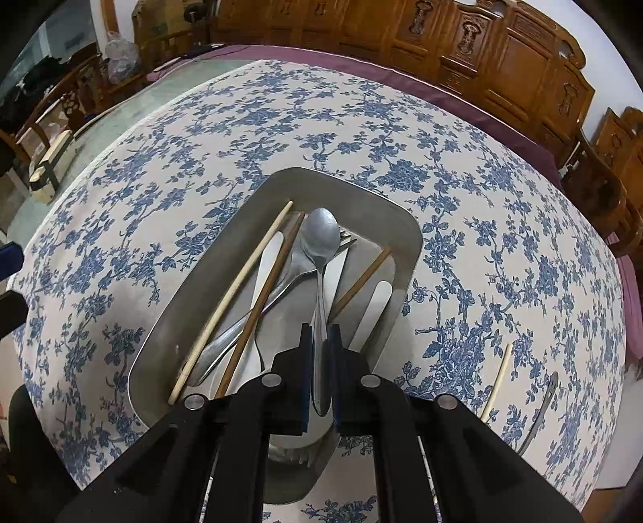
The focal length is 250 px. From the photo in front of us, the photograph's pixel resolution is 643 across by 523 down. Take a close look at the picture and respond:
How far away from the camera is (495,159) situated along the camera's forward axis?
314 millimetres

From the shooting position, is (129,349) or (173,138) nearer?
(129,349)

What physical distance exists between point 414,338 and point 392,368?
0.03 metres

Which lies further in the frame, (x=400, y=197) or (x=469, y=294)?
(x=400, y=197)

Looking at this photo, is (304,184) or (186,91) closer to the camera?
(304,184)

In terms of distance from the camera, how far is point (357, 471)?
0.440 feet

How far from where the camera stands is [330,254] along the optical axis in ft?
0.58

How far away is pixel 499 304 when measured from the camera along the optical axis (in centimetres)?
19.7

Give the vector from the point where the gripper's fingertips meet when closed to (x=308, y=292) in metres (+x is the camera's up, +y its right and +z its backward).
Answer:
(0.021, -0.010, -0.061)

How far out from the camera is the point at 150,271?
0.19 metres

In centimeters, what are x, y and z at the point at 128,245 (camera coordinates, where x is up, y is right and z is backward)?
(2.8, -20.3, -20.4)

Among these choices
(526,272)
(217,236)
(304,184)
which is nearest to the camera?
(217,236)

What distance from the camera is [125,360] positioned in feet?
0.51

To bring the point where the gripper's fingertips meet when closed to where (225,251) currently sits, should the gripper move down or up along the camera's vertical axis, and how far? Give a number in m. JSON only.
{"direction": "up", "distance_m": 0.051}

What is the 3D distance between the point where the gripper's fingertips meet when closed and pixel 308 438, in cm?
6.2

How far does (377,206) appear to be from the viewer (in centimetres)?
17.9

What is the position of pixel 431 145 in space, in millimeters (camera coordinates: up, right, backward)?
(185, 164, -302)

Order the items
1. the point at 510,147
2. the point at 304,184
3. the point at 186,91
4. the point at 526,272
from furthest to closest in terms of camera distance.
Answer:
1. the point at 510,147
2. the point at 186,91
3. the point at 526,272
4. the point at 304,184

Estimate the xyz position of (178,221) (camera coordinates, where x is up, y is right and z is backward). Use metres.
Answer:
(0.051, -0.143, -0.218)

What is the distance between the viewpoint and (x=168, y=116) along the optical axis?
32.4cm

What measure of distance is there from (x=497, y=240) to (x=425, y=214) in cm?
9.8

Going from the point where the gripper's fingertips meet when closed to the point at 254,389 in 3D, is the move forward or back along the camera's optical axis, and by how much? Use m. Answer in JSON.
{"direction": "back", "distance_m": 0.056}

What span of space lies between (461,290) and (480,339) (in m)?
0.05

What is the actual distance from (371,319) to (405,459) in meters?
0.14

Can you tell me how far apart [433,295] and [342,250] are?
3.46 inches

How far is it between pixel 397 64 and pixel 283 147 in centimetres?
96.6

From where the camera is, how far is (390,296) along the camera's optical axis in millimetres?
186
